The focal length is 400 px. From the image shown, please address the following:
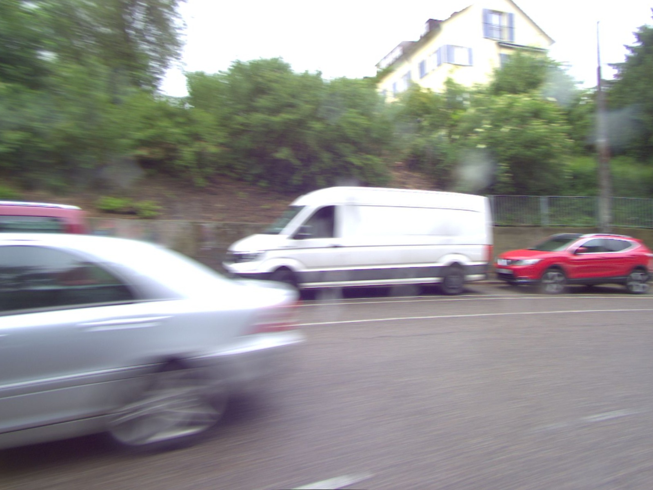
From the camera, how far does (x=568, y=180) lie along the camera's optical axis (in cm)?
1815

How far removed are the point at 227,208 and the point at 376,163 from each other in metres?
6.19

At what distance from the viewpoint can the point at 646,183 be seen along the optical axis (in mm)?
18413

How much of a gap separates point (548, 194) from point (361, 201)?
470 inches

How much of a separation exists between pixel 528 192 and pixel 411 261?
10.3 metres

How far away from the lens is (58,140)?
11.4 meters

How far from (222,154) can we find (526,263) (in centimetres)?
1132

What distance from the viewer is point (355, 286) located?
10750 millimetres

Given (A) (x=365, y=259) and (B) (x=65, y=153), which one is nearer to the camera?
(A) (x=365, y=259)

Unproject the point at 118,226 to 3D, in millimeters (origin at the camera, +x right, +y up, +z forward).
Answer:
(-5971, 517, 11477)

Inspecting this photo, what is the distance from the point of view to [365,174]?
53.7ft

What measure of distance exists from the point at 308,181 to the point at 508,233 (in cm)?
790

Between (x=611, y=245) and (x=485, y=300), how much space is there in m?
5.14

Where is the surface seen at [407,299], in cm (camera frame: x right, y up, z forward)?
(182, -117, 904)

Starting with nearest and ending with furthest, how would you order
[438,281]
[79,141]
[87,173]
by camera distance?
[438,281]
[79,141]
[87,173]

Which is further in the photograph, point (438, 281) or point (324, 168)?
point (324, 168)

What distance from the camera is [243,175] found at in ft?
50.9

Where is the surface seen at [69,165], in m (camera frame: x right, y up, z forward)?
(-7.47, 2.24, 11.67)

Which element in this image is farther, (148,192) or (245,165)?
(245,165)

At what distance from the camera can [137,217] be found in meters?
11.8

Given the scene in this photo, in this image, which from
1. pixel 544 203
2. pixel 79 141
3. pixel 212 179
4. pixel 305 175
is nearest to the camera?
pixel 79 141

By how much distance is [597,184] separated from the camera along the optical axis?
15.8 m

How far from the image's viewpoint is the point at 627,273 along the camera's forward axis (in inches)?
446
